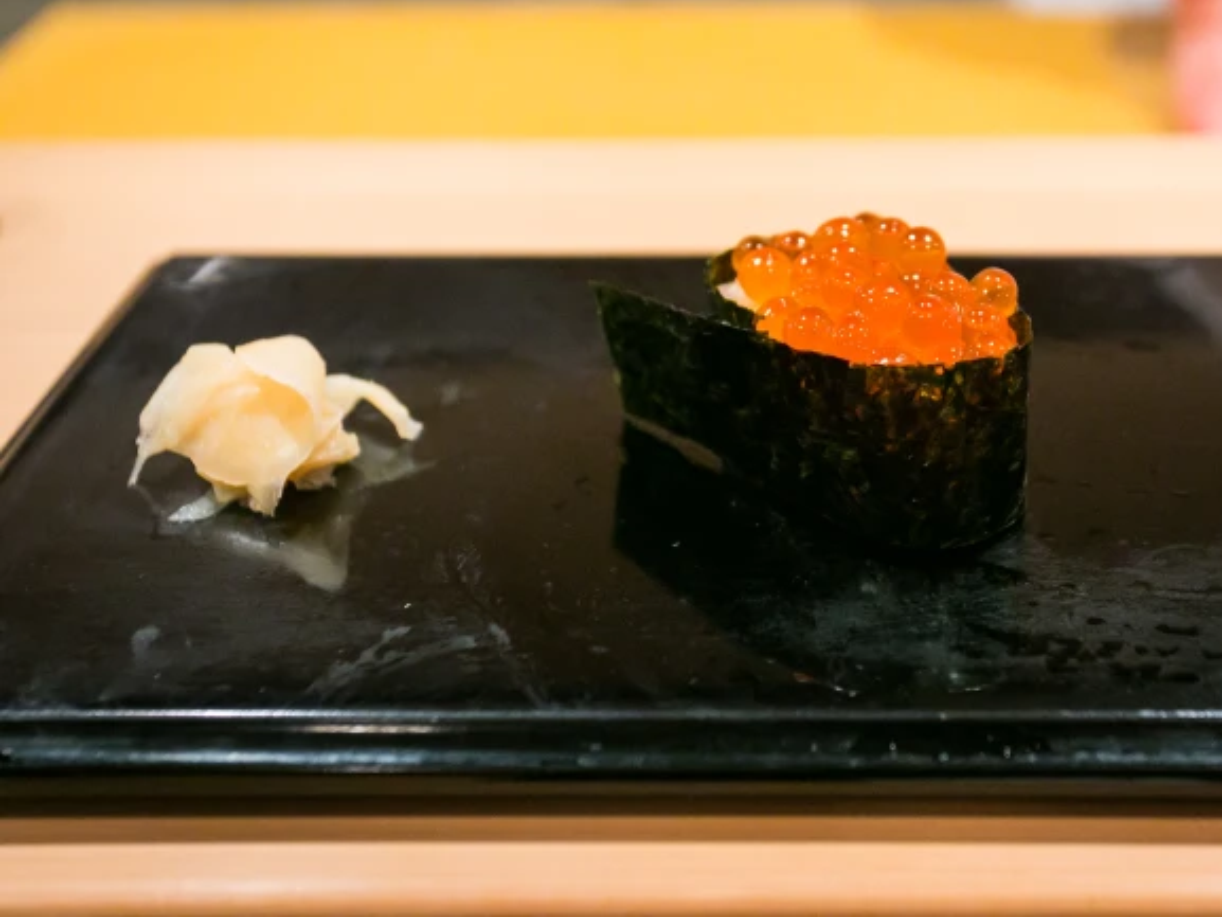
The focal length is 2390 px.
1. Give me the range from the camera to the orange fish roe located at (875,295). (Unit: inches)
The camera is 12 inches from the orange fish roe located at (875,295).
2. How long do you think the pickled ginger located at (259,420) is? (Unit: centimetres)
Around 4 centimetres, longest side.
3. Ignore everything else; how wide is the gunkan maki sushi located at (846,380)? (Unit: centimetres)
About 4 centimetres, judging by the image.
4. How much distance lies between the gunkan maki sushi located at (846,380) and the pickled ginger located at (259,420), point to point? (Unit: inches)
I get 3 inches.
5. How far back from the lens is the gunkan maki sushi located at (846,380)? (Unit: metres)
I'd say 0.31 metres.
